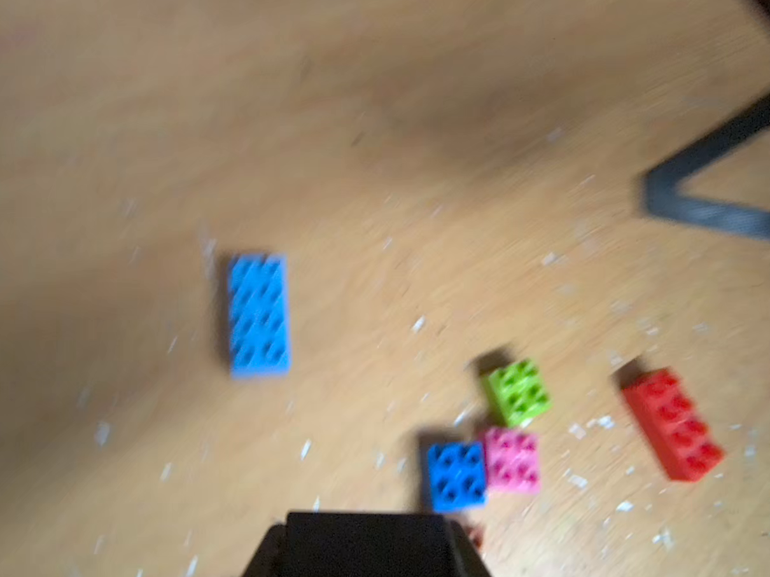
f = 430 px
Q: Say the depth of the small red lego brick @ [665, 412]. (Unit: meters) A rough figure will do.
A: 0.28m
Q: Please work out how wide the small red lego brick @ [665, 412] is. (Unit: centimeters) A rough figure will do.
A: 3cm
